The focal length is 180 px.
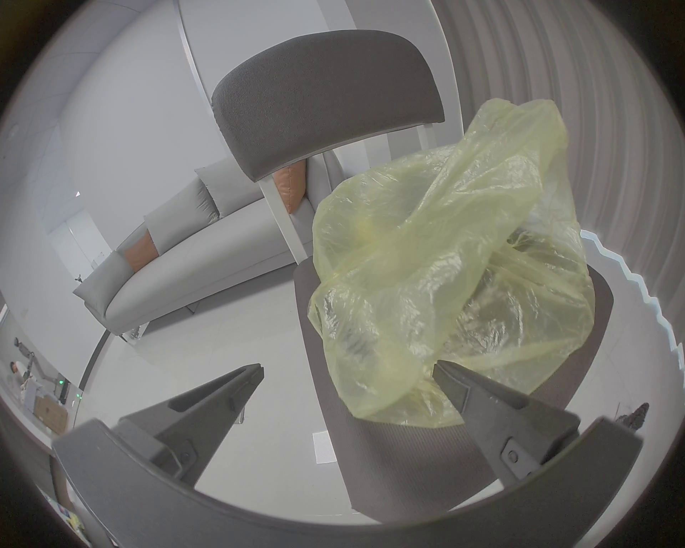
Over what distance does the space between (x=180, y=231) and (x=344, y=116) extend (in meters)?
1.513

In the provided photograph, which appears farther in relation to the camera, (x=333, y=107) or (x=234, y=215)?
(x=234, y=215)

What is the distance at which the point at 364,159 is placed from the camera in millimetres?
775

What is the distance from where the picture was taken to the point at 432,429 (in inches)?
4.09

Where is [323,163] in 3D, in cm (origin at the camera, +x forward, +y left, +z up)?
(68.6, 8.3, 45.8)

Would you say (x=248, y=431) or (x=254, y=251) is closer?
(x=248, y=431)

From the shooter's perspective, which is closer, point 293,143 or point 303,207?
point 293,143

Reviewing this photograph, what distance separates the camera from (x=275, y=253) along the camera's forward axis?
0.887m

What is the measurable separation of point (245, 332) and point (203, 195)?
1029 mm

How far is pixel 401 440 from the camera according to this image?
105mm

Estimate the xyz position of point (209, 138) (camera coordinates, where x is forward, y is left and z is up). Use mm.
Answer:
(1028, 1044, 1065)

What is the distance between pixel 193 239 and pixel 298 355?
1060 millimetres

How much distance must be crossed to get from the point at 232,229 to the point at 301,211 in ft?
1.287

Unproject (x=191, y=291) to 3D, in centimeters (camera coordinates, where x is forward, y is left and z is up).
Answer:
(90.5, 90.5, -9.6)

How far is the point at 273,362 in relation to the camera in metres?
0.680

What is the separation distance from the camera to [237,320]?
0.924 meters

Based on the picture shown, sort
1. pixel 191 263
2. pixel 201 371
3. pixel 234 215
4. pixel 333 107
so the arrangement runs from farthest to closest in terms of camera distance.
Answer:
pixel 234 215
pixel 191 263
pixel 201 371
pixel 333 107

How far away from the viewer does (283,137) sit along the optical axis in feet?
0.709

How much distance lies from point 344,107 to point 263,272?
0.885 metres

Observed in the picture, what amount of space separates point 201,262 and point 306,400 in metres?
0.839

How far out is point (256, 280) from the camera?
1.171 meters

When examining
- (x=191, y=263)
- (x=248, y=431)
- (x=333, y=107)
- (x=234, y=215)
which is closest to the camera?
(x=333, y=107)

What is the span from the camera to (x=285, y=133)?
0.215 metres
